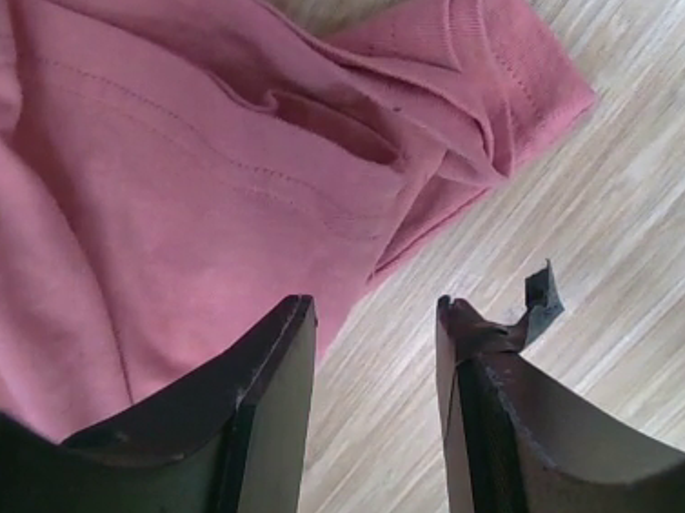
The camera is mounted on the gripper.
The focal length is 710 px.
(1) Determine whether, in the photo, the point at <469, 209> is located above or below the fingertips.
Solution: above
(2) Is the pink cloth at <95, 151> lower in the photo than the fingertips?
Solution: no
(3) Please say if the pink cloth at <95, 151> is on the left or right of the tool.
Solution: left
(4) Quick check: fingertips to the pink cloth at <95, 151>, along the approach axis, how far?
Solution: 2.0 inches
